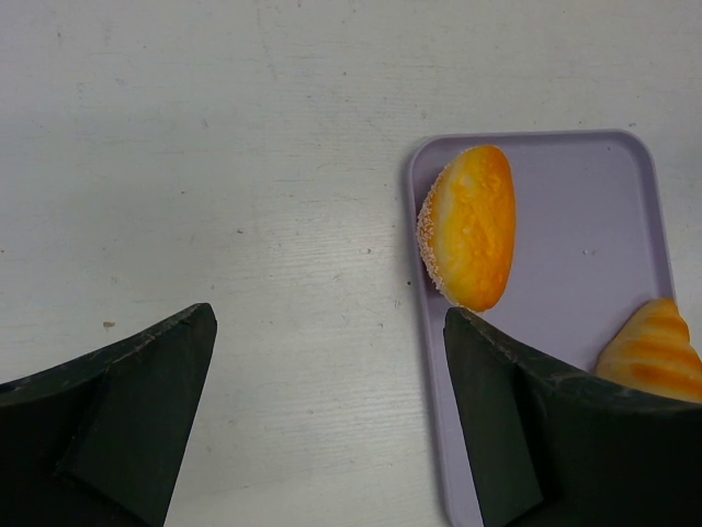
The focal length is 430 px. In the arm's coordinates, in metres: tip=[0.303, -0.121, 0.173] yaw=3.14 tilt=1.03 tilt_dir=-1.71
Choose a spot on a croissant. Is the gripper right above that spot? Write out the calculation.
Croissant: at (652, 357)
Where the gripper would land: (287, 319)
Offset right in the picture ≈ 0.264 m
Offset up in the picture ≈ -0.028 m
Picture right, in the arm's axes = (cos(yaw), sin(yaw)) = (cos(3.14), sin(3.14)) = (-1.000, 0.002)
Picture up, in the arm's axes = (-sin(yaw), cos(yaw)) = (-0.002, -1.000)
Move = offset right · picture right + offset up · picture up = 0.264 · (-1.000, 0.002) + (-0.028) · (-0.002, -1.000) = (-0.264, 0.029) m
Target = tip + move = (0.303, -0.121) + (-0.264, 0.029) = (0.039, -0.092) m
Length of the move = √((-0.264)² + 0.029²) = 0.266 m
Lined up (within 0.02 m)? 0.266 ≥ 0.02, so no
